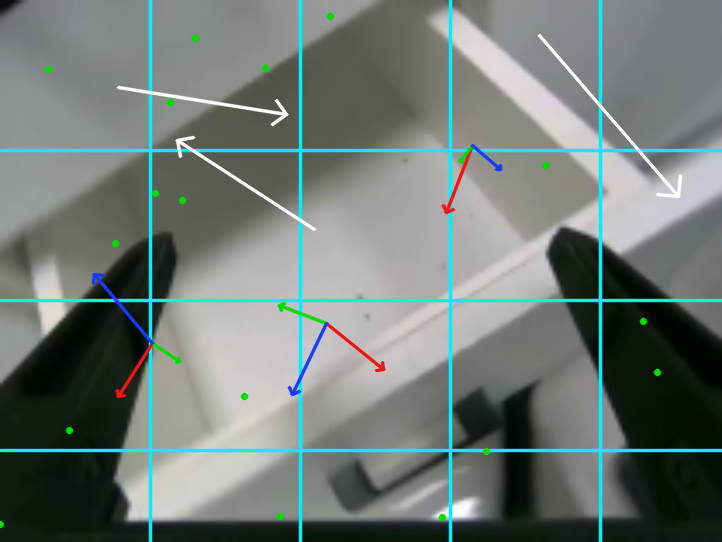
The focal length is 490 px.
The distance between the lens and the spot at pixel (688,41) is 18.3 in.
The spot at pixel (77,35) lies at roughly 7.7 in from the camera.
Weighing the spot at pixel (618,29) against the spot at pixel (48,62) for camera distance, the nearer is the spot at pixel (48,62).
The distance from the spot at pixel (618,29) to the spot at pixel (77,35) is 15.0 in.
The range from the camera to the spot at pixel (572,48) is 14.8 in.
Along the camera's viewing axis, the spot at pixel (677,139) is 24.6 in out.
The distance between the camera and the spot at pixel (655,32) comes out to 16.6 in.
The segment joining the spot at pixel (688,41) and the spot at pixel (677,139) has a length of 7.5 in.
